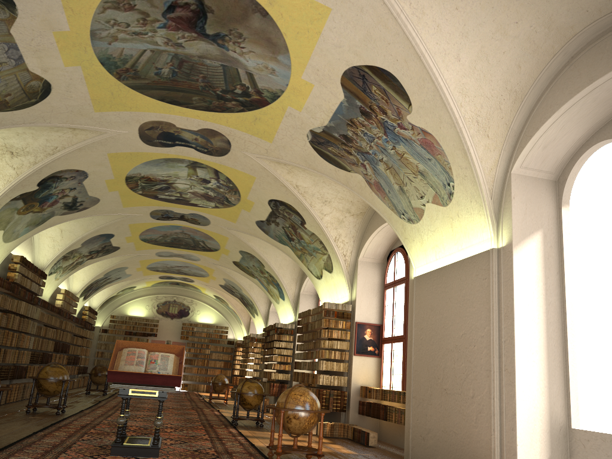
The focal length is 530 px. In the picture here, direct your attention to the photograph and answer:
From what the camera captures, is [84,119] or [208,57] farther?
[84,119]

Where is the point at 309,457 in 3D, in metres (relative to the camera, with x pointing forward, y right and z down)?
(10.60, 0.08, 4.35)

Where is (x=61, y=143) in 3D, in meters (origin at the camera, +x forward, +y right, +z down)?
(13.73, -6.34, -2.51)

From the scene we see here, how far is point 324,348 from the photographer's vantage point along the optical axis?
16.0 m

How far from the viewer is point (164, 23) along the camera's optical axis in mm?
9452

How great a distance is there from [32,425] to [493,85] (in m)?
12.3

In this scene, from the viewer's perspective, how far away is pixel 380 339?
16.1 metres

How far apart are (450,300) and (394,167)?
117 inches

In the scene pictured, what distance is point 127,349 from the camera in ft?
31.5

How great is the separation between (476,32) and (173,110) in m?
7.44

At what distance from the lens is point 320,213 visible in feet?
52.1

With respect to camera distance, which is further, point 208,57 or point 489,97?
point 208,57

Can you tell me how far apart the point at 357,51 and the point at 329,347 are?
30.4 feet

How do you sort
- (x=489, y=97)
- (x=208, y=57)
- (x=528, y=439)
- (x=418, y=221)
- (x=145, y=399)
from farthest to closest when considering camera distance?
1. (x=145, y=399)
2. (x=418, y=221)
3. (x=208, y=57)
4. (x=489, y=97)
5. (x=528, y=439)

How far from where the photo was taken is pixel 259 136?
13215 mm

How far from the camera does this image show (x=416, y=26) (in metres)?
7.95

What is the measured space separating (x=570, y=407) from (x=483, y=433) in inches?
55.5

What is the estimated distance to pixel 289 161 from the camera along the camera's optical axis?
544 inches

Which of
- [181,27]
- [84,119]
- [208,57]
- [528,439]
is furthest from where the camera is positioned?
[84,119]

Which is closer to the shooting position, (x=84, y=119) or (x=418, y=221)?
(x=418, y=221)

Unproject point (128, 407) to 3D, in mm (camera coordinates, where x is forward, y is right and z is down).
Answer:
(10357, -3475, 3280)

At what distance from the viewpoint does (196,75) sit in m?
11.1

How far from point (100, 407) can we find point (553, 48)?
1744cm
